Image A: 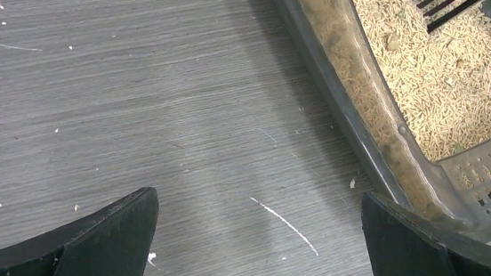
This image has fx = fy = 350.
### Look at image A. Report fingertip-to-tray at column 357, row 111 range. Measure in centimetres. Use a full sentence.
From the fingertips, the distance to the tray at column 357, row 111 comes to 13.9 centimetres.

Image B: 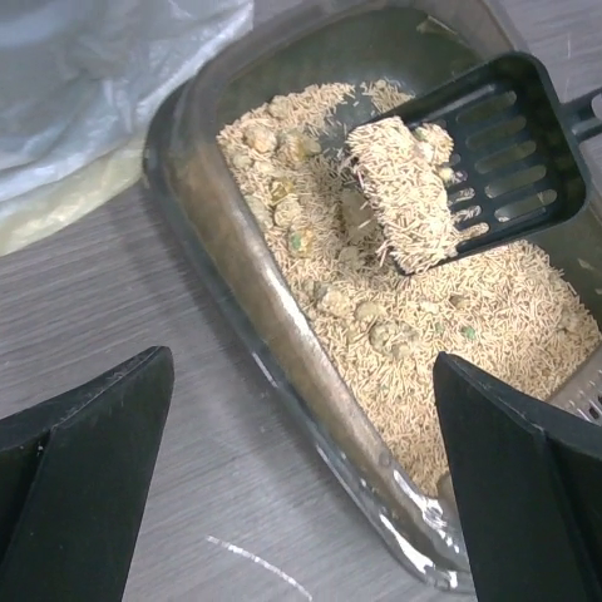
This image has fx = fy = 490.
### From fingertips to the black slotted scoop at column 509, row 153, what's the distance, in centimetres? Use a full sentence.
The distance separating the black slotted scoop at column 509, row 153 from the fingertips is 20.0 centimetres.

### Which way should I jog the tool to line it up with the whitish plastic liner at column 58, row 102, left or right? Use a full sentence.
From the hand's current position, the whitish plastic liner at column 58, row 102 is to the left.

